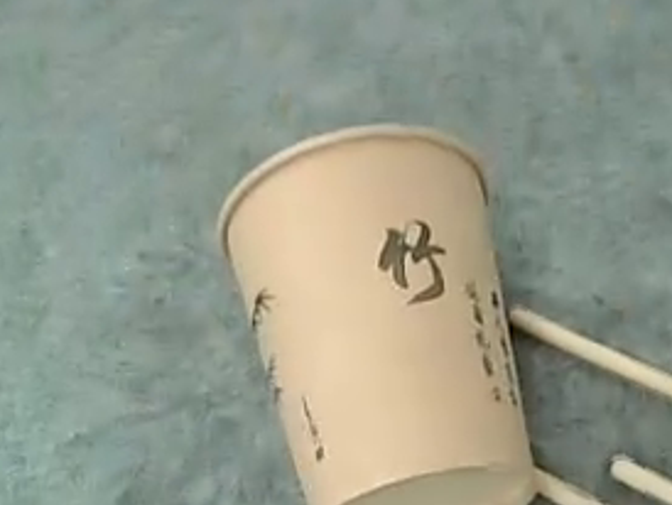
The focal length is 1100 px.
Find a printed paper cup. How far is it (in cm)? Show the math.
Location: (381, 341)
Edges: (264, 359), (509, 318)
Apparent size = √((509 - 264)² + (359 - 318)²) = 248 px
True size ≈ 5.9 cm
Depth = focal length · true size / apparent size = 1100 · 5.9 / 248 = 26.2 cm
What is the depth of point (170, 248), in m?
0.35
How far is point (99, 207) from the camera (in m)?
0.36
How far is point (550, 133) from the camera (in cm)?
36.0
